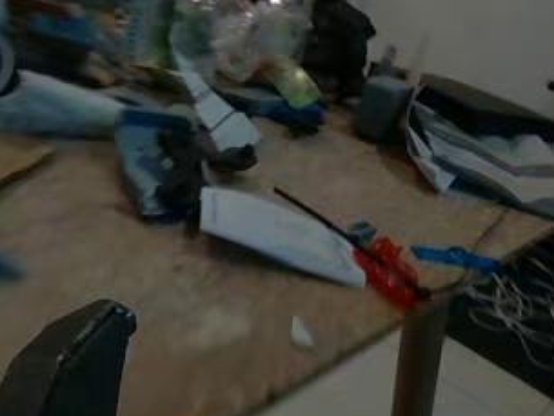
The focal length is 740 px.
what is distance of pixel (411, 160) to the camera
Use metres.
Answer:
0.607 m
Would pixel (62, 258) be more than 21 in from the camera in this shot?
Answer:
no
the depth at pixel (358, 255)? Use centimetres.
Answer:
40.3 cm
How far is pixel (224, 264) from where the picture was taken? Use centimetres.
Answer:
36.0 cm
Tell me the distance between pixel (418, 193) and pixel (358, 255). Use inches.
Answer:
6.1 in
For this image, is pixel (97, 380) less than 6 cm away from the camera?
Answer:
no
